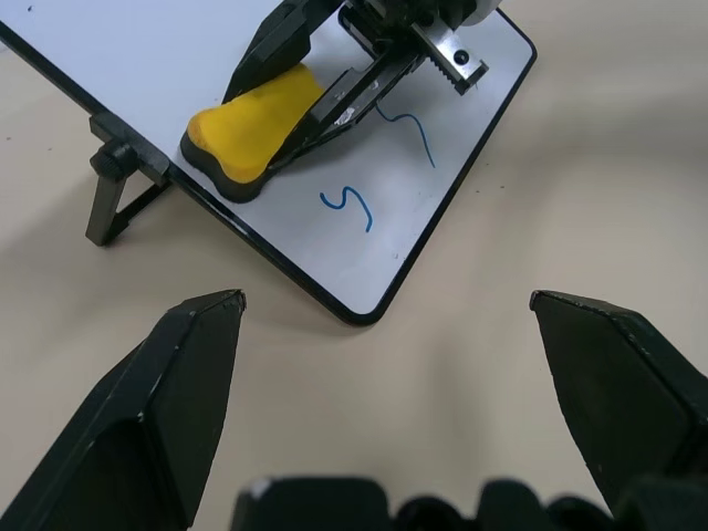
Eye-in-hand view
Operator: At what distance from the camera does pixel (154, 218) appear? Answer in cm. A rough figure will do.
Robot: Close to 25 cm.
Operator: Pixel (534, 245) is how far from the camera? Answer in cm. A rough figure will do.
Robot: It's roughly 21 cm from the lens.
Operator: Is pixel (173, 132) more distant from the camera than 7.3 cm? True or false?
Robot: True
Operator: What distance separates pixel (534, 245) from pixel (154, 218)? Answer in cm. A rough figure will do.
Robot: That's roughly 20 cm.
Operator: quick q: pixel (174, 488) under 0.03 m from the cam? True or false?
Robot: False
